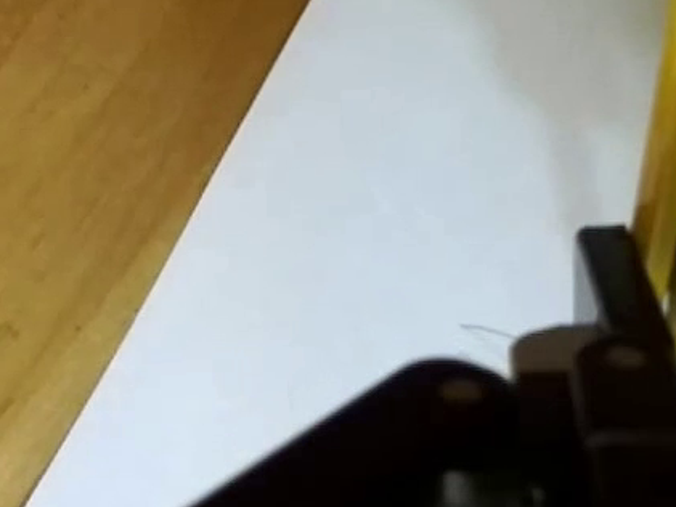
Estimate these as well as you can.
Estimate the true distance between the point at x=495, y=133 and the paper near x=410, y=121. I need it in cm. Leave out the unit.
Answer:
1.9
what depth is the paper near x=410, y=121 at
I need it in cm. Leave out the unit.
Answer:
23.7
Is the point at x=522, y=77 in excess of 47 centimetres from the lens?
Answer:
nope
How far off is the point at x=495, y=133 from whoever took this picture, in cm? Leave out the unit.
Answer:
22.8
From the camera, how far is the point at x=162, y=393, in cm? Leave out the unit.
Answer:
25.0
